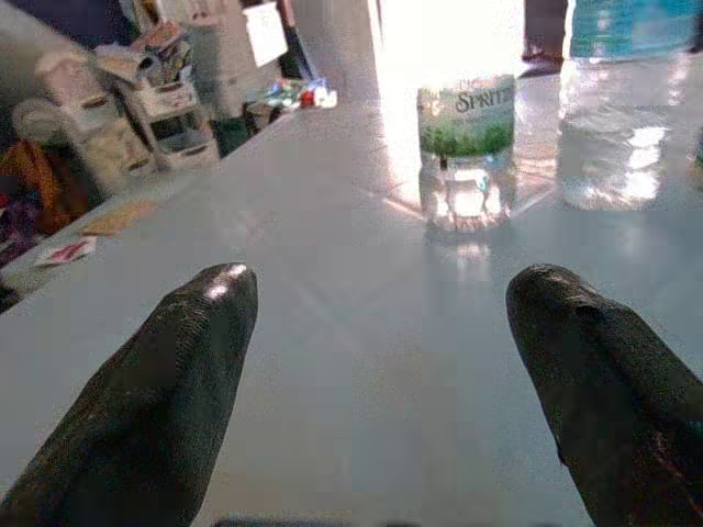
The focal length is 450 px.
The green-label bottle near (x=468, y=133) is at a depth of 26.0 centimetres.
In this image, the depth of point (x=433, y=200) is roughly 31.3 centimetres.
Measured from the camera, point (x=628, y=58) is 25.9 centimetres away.
